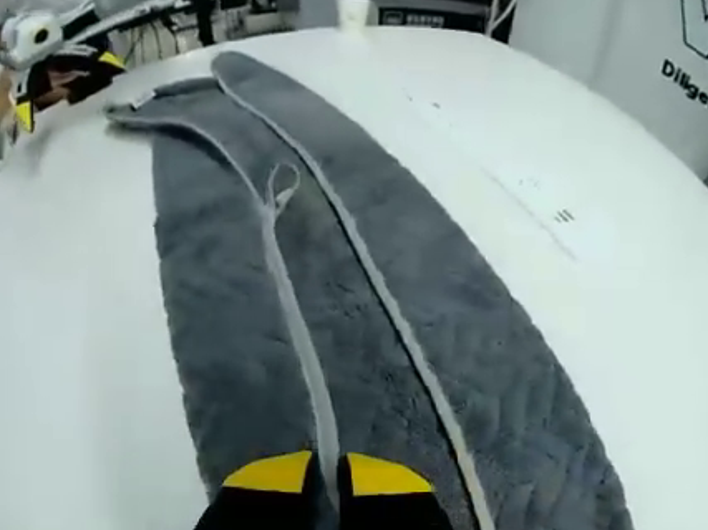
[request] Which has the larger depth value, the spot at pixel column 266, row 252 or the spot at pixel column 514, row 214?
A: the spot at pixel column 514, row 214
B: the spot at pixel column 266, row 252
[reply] A
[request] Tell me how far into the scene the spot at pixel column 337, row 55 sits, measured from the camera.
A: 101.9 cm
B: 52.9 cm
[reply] B
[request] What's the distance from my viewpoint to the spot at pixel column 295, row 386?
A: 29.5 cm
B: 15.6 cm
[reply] B
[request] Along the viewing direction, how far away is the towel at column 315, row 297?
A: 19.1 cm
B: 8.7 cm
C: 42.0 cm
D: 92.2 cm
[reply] A
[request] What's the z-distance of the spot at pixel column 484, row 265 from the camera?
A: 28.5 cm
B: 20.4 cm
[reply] B
